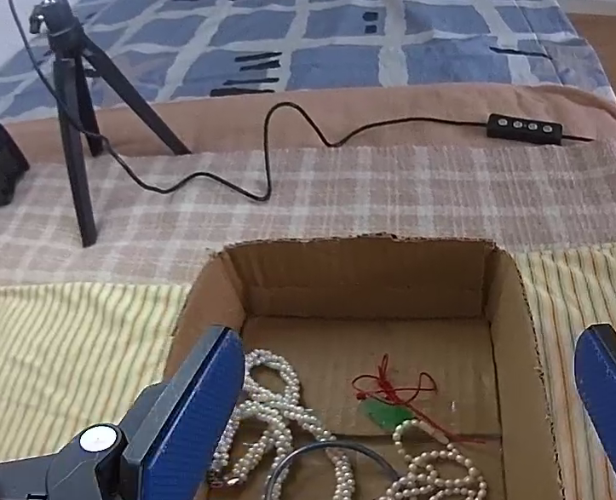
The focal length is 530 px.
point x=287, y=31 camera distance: 710 millimetres.
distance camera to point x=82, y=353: 342 millimetres.
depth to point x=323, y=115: 500 millimetres.
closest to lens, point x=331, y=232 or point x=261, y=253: Point x=261, y=253.
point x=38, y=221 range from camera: 454 millimetres.
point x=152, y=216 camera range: 432 millimetres.
